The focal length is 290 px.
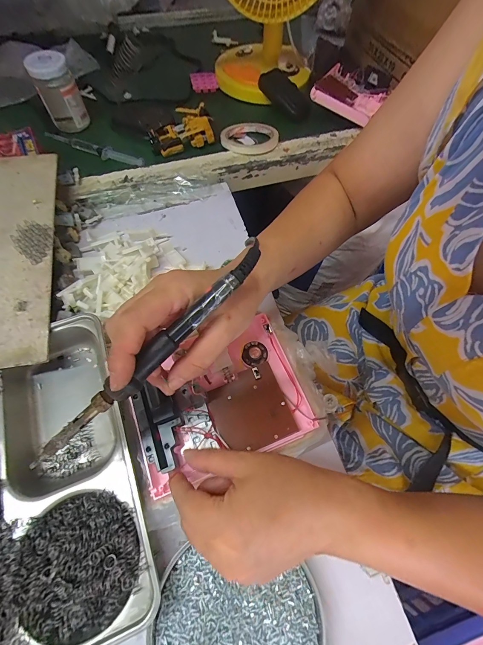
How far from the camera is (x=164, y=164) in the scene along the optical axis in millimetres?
479

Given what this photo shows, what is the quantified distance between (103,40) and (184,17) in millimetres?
211

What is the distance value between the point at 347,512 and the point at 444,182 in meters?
0.254

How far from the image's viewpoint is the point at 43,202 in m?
0.379

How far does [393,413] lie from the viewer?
0.374 meters

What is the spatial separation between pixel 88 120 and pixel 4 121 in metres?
0.160

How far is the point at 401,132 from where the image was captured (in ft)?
0.871

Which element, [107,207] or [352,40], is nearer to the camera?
[107,207]

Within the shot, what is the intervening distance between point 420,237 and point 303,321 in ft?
0.746

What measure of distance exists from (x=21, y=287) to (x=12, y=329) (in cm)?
5.0

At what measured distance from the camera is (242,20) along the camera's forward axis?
0.708m

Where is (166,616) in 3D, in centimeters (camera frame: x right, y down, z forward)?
(-6.1, 23.6, 23.7)

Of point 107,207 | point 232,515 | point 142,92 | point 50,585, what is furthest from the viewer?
point 142,92

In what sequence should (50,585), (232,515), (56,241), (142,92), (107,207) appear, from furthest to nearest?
(142,92), (107,207), (56,241), (50,585), (232,515)

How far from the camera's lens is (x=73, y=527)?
0.236 meters

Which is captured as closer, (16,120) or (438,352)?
(438,352)

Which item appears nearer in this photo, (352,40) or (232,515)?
(232,515)

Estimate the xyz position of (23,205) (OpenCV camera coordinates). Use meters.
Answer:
(-0.270, -0.145, 0.365)

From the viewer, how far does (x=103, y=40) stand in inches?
27.53

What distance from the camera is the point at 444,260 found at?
8.74 inches

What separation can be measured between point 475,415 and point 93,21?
99.1 cm

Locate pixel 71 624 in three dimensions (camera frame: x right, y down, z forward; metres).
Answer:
(-0.123, 0.219, 0.214)

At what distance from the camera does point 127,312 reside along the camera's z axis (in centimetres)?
18.6
